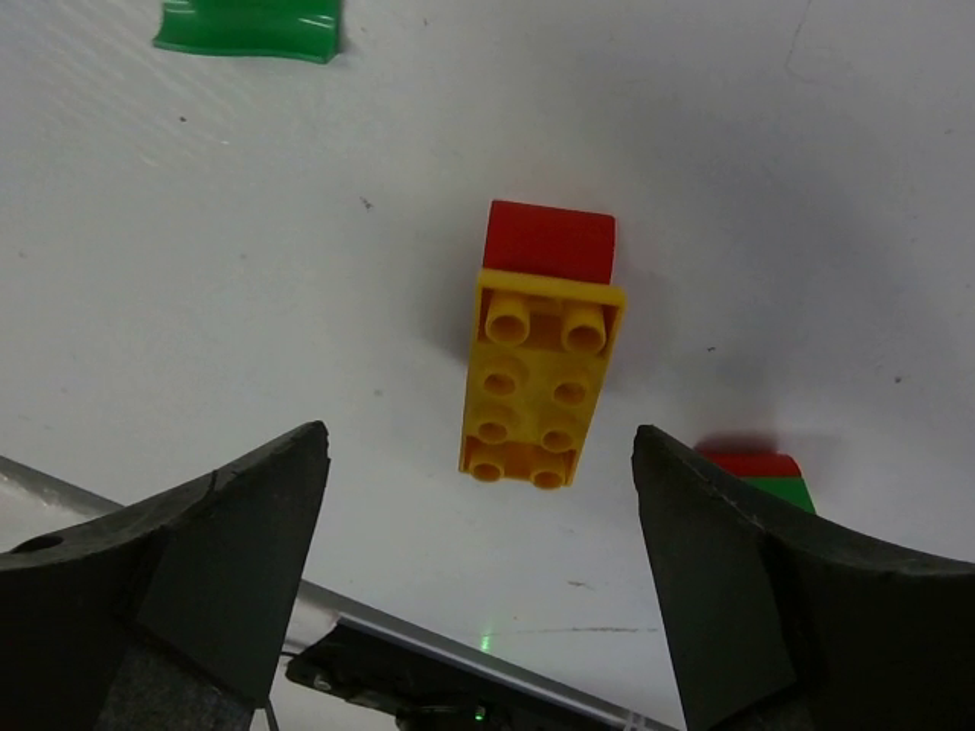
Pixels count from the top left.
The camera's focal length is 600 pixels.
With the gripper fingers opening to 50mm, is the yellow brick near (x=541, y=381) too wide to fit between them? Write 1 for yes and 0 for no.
0
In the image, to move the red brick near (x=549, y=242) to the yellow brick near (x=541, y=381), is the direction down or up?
down
